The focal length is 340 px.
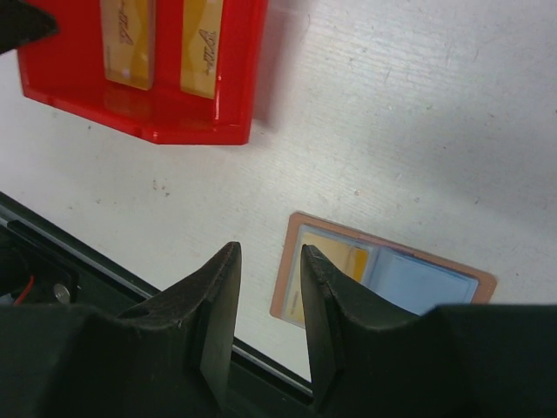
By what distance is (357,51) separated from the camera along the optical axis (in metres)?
0.237

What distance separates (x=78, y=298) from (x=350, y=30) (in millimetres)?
445

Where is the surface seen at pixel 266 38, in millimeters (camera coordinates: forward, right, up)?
(260, -8, 129)

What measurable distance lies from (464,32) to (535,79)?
0.051 metres

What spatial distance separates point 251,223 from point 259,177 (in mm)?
44

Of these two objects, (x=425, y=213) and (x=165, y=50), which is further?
(x=165, y=50)

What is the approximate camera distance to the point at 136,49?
0.955ft

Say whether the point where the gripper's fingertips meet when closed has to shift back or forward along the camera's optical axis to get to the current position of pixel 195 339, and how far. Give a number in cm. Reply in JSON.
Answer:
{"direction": "back", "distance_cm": 8.3}

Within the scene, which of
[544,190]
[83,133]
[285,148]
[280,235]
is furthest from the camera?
[83,133]

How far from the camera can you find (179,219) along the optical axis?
1.120ft

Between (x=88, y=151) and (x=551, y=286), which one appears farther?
(x=88, y=151)

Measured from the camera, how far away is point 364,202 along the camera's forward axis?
26.4 centimetres

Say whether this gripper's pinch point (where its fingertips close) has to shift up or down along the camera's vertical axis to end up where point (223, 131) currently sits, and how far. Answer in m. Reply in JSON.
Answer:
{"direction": "up", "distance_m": 0.074}

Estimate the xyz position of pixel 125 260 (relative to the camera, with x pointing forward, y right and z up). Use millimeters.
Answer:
(389, -172, -60)

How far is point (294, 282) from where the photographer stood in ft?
0.993

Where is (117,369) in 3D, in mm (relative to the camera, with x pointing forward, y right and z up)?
(41, -19, -19)

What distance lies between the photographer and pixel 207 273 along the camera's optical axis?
10.4cm

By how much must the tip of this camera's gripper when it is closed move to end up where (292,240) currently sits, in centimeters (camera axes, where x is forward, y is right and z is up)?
(14.4, 1.7, -0.9)

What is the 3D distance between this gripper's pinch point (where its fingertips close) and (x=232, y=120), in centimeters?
12.9

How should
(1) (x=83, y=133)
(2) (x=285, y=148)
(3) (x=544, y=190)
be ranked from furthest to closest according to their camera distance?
(1) (x=83, y=133) > (2) (x=285, y=148) > (3) (x=544, y=190)

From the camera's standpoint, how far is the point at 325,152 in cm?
26.6

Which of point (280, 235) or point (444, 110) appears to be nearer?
point (444, 110)

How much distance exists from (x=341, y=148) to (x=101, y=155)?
0.256 m

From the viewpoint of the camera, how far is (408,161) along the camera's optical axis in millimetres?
244

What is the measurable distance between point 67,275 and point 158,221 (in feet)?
0.570

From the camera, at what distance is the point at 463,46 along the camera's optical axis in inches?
8.37

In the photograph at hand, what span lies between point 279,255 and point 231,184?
7.7 cm
